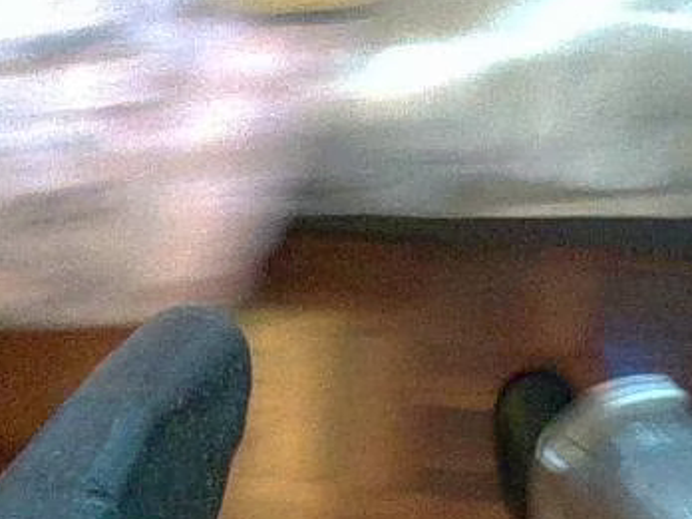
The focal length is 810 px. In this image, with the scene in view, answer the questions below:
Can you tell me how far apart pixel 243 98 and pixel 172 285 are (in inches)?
2.69

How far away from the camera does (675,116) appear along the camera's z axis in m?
0.224

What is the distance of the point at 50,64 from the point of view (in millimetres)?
216

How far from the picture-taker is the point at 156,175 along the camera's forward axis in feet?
0.769

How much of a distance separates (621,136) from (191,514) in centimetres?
19.3

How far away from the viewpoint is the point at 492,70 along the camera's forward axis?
0.746 ft

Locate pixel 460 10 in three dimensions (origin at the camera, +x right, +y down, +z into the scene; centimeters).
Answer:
(3.1, -6.8, 22.2)

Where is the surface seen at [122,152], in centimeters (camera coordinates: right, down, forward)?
(-6.1, -2.9, 22.9)

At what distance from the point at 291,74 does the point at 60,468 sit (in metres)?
0.173

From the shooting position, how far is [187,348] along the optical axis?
0.088 m

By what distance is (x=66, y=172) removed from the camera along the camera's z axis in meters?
0.231

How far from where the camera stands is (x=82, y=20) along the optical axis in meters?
0.213

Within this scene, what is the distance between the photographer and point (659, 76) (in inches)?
8.54

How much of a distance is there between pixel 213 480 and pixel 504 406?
553 mm

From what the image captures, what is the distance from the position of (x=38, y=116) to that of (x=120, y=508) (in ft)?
0.584

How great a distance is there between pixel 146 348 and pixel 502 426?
0.559 m

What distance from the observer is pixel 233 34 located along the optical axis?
0.716 feet

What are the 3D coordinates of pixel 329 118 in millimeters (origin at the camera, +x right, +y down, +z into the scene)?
(-5, -40, 234)
